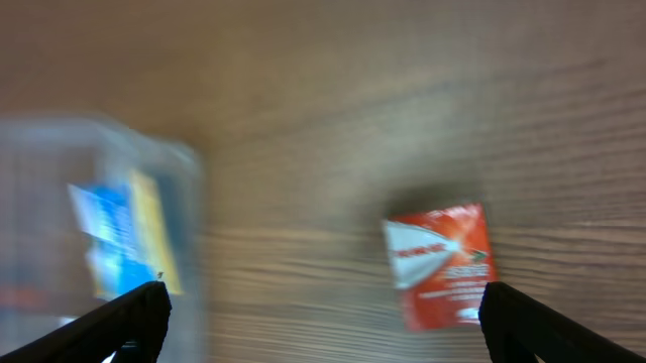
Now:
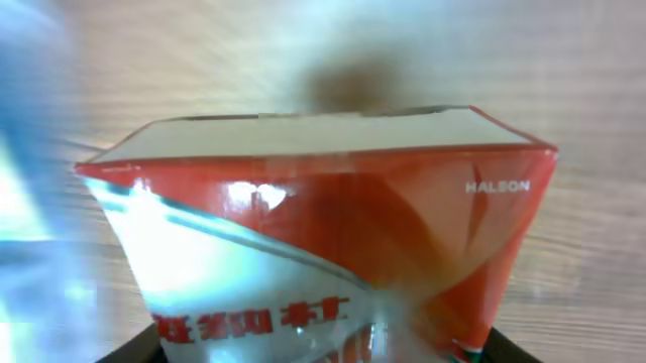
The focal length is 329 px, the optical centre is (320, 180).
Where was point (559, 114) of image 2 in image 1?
[499, 176]
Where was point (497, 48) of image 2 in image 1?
[446, 141]
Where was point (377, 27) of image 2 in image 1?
[371, 137]
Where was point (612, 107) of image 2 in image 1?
[532, 168]
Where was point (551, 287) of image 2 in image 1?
hidden
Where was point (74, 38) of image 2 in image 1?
[195, 163]
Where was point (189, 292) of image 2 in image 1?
moved
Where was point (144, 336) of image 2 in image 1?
on the gripper
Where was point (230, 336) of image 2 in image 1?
moved
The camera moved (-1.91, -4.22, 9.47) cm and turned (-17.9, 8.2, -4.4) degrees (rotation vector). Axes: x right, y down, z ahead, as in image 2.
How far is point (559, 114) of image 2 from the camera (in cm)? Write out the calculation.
Match in image 1: (499, 176)
Lens distortion: small
Corrected for the turn = (499, 176) rotated by (17.9, -8.2, 4.4) degrees = (452, 85)
Shift in x = 452 − 559 = -107 px
Pixels from centre = 452 − 320 = 132 px
Depth = (focal length × move right − pixels from centre × move ahead) / shift = (329 × (-1.91) − 132 × 9.47) / (-107) = (-628.39 − 1250.04) / (-107) = -1878.43 / (-107) = 17.6 cm
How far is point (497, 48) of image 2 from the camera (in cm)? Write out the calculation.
Match in image 1: (446, 141)
Lens distortion: small
Corrected for the turn = (446, 141) rotated by (17.9, -8.2, 4.4) degrees = (409, 42)
Shift in x = 409 − 497 = -88 px
Pixels from centre = 409 − 320 = 89 px
Depth = (focal length × move right − pixels from centre × move ahead) / shift = (329 × (-1.91) − 89 × 9.47) / (-88) = (-628.39 − 842.83) / (-88) = -1471.22 / (-88) = 16.7 cm
